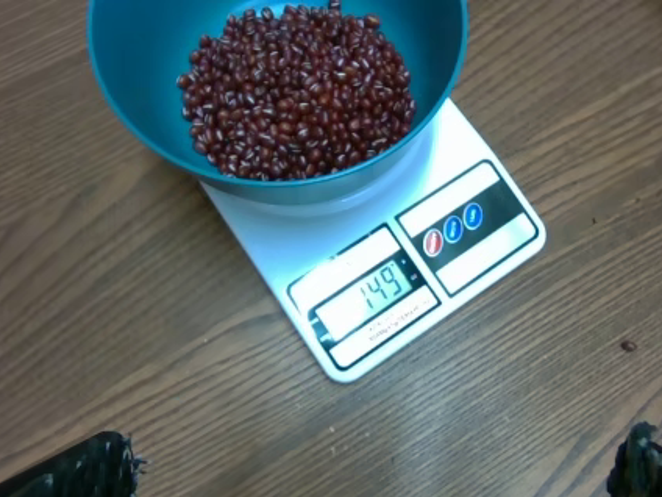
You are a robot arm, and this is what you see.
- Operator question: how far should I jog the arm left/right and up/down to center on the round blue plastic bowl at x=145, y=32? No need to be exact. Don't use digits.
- Twelve centimetres left, seven centimetres up.
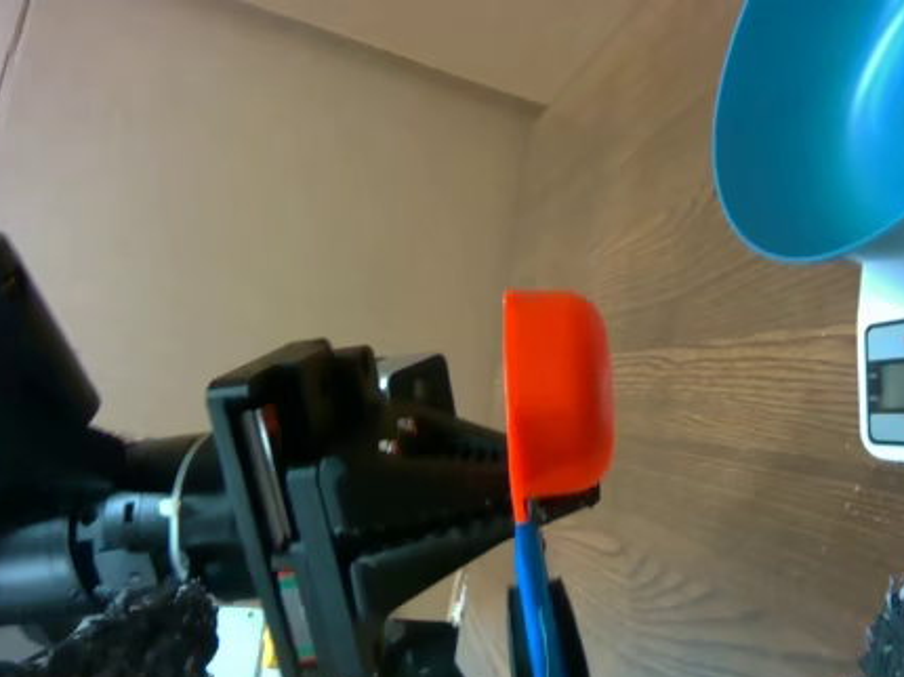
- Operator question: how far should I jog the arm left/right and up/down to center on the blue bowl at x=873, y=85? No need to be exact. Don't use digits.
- Fifteen centimetres right, six centimetres up.
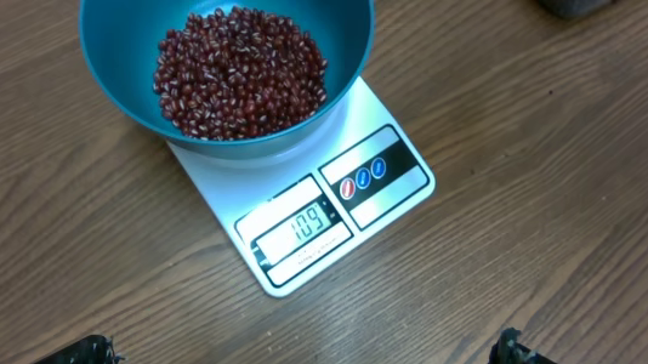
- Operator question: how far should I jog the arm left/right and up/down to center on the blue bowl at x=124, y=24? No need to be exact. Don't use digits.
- Twelve centimetres left, seven centimetres up.
